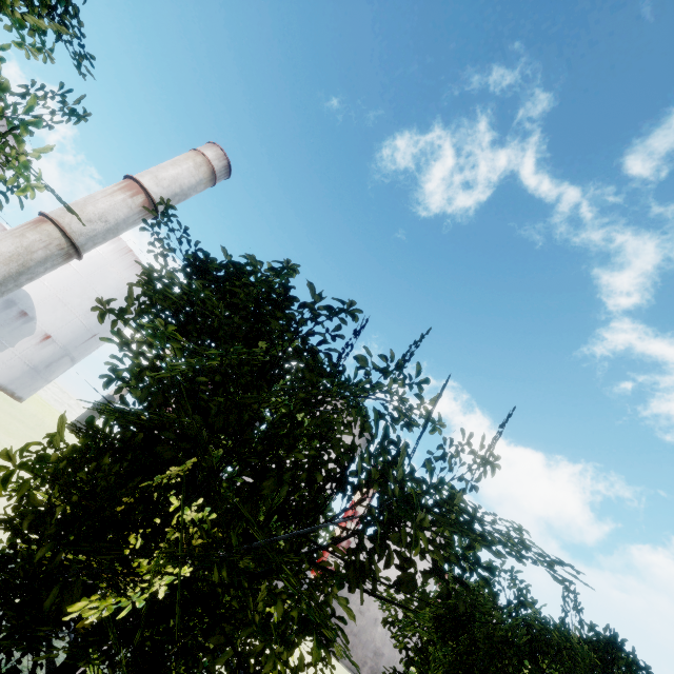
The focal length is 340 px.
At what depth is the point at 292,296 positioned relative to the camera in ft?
11.1

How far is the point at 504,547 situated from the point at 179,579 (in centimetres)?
319

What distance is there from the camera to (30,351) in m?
63.5

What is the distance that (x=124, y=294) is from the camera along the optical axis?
246ft

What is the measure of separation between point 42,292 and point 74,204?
121 feet

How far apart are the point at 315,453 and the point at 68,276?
274 ft

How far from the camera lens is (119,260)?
7312cm

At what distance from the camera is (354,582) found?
3.22 metres

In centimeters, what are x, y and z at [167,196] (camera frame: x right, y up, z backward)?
(-2279, 1896, -4544)

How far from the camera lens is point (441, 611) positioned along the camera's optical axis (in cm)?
1020

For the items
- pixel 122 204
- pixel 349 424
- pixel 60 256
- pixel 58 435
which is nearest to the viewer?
pixel 349 424

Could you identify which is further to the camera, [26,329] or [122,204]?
[26,329]

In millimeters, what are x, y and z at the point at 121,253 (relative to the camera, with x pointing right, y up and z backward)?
(-46971, 18260, -73500)

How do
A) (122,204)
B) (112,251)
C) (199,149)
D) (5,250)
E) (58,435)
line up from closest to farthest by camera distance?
(58,435) → (5,250) → (122,204) → (199,149) → (112,251)

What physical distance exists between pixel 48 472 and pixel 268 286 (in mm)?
3343

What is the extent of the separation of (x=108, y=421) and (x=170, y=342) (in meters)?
1.50

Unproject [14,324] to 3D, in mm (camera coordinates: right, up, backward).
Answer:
(-58666, 2201, -61250)

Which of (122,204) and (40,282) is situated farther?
(40,282)

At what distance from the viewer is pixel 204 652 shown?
13.7 feet

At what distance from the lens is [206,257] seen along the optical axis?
16.9ft

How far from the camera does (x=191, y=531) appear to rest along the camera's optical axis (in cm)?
453

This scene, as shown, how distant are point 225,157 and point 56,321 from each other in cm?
4734

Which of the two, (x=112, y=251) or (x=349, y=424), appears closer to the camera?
(x=349, y=424)
